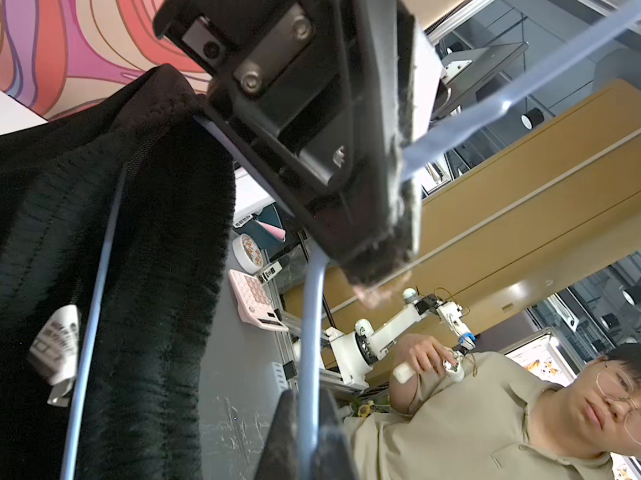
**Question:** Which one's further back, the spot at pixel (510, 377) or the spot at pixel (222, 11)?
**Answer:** the spot at pixel (510, 377)

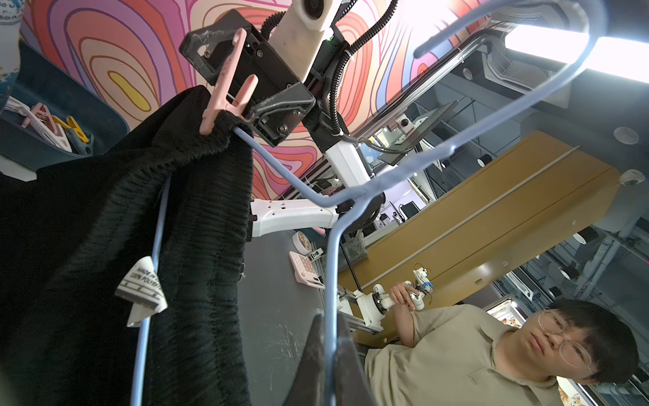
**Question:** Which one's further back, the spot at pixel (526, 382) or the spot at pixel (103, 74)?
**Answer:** the spot at pixel (526, 382)

